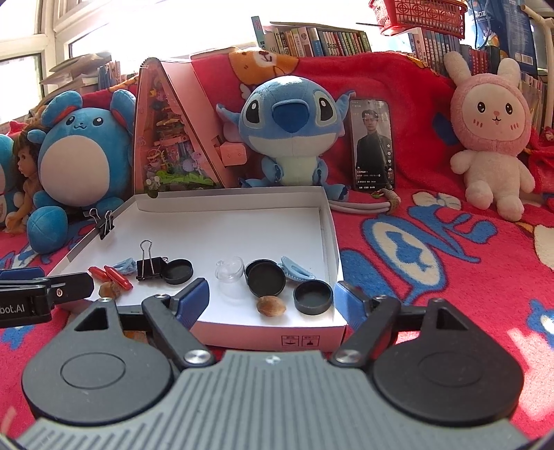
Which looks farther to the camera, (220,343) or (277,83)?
(277,83)

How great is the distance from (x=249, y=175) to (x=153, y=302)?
13.13 inches

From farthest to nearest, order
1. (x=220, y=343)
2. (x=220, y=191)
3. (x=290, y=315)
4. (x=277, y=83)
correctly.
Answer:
(x=220, y=191) > (x=277, y=83) > (x=290, y=315) > (x=220, y=343)

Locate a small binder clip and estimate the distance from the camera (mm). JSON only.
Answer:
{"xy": [104, 223], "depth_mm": 299}

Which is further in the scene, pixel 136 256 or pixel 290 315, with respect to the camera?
pixel 136 256

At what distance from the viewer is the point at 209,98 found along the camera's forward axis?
16.02 inches

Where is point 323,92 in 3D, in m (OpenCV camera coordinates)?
(0.069, -0.182, 0.329)

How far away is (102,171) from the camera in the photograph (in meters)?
0.348

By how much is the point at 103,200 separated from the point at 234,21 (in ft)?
1.787

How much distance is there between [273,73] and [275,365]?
439 millimetres

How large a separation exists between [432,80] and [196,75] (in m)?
0.429

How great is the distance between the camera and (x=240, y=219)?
0.349 m

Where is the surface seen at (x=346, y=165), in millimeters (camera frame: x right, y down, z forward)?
(124, -95, 424)

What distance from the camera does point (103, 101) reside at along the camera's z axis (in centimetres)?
36.5

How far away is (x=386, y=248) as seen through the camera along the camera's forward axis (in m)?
0.274

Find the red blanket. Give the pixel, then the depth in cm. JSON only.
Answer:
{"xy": [433, 277], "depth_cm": 22.6}

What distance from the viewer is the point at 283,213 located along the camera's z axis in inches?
13.90

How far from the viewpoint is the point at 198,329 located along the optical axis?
0.172 m

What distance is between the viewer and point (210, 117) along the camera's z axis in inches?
15.45
